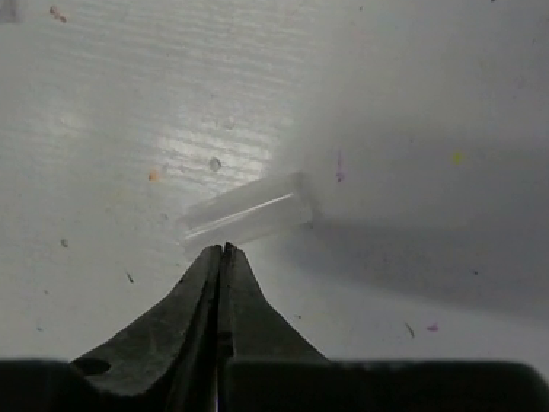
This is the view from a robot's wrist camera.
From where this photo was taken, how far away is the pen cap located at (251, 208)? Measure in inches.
approximately 6.9 in
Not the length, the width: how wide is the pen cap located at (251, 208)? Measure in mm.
approximately 17 mm
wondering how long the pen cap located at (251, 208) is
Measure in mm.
approximately 44 mm
